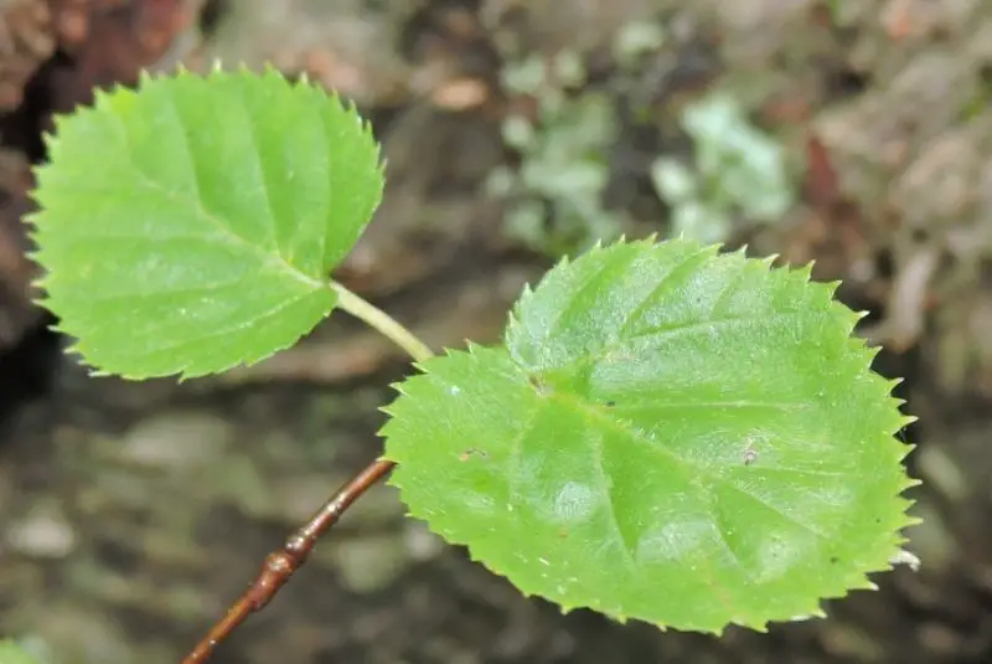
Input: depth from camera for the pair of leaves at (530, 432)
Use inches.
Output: 4.2 inches
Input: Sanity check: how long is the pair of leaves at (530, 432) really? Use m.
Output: 0.070 meters
